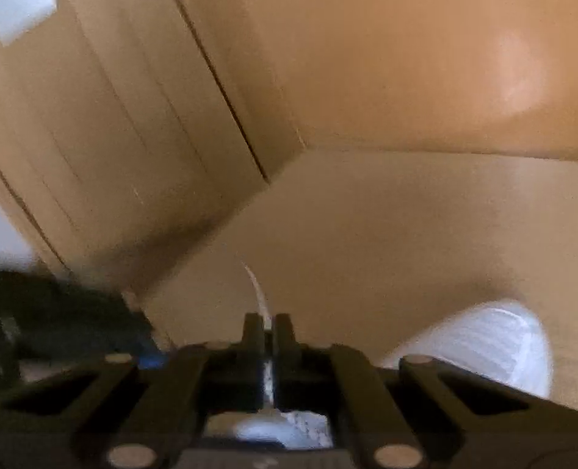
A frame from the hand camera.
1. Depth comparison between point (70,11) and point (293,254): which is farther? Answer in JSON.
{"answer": "point (70,11)"}
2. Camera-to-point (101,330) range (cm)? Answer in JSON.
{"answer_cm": 17.3}
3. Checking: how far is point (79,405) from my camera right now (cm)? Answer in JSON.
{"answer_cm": 6.5}
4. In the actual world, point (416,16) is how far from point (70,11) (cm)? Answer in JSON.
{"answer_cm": 84.3}
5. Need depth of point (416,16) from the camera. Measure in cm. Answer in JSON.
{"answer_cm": 43.7}
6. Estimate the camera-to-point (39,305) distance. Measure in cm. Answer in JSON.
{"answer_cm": 17.0}
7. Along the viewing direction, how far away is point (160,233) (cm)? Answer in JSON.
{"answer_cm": 129.1}
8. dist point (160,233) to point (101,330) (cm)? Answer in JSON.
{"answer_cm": 115.7}
